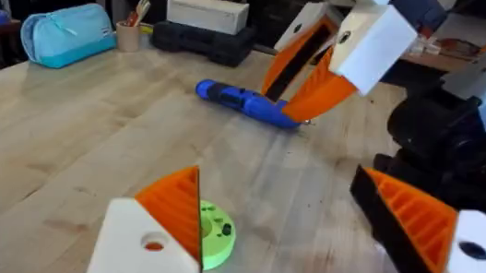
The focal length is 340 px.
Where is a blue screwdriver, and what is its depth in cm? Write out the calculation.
Pixel: (246, 102)
Endpoints: (245, 115), (253, 91)
Size in the image = √((253 − 245)² + (115 − 91)²) = 25 px
True size ≈ 4.7 cm
Distance = focal length × true size ÷ size in the image = 340 × 4.7 ÷ 25 = 63.9 cm
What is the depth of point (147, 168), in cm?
47.2
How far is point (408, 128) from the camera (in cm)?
38.6
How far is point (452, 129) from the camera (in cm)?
35.1
